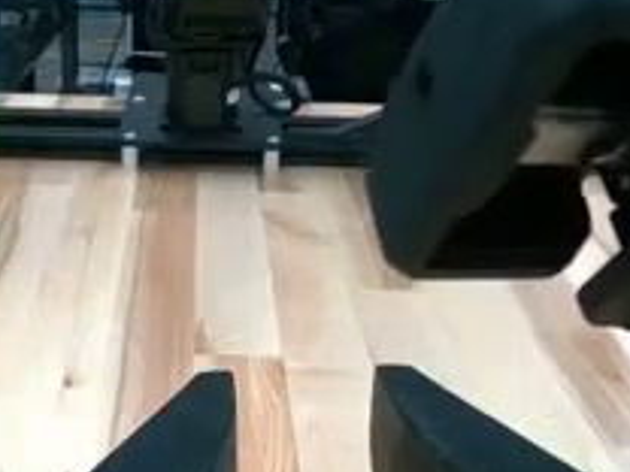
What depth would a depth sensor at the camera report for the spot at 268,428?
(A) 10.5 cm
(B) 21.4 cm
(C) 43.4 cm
C
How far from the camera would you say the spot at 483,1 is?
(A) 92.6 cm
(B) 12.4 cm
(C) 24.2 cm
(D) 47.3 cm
B
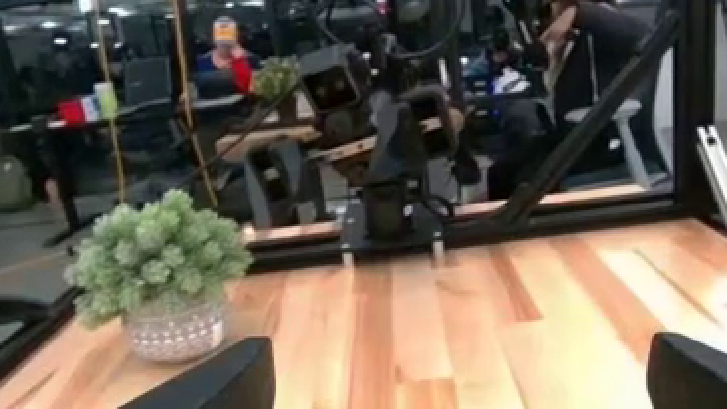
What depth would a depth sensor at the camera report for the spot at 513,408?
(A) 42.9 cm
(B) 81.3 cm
A
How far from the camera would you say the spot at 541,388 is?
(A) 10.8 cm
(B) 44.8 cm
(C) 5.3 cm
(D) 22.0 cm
B
